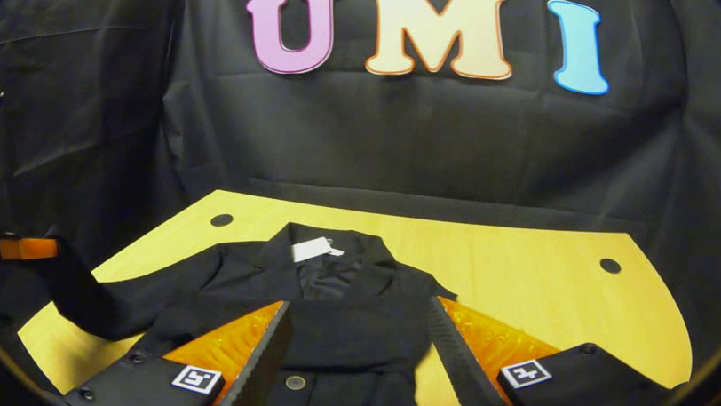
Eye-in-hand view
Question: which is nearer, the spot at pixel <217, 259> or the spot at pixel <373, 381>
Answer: The spot at pixel <373, 381> is closer.

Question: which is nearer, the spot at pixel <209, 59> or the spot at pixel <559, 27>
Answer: The spot at pixel <559, 27> is closer.

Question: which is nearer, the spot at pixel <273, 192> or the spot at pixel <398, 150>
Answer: The spot at pixel <398, 150> is closer.

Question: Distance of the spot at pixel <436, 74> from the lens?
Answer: Close to 24.8 inches.

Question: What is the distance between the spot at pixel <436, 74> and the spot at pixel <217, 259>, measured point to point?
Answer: About 25.8 inches apart.

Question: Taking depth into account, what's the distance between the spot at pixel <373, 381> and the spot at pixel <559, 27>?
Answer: Looks like 34.8 inches.

